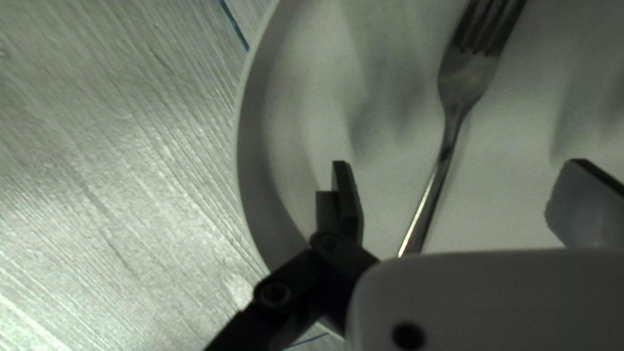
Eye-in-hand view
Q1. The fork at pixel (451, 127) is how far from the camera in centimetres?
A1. 16.2

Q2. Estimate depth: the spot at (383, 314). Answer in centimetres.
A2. 7.2

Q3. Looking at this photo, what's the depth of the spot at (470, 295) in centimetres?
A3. 7.3

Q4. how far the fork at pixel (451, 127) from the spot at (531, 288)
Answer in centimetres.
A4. 10.0

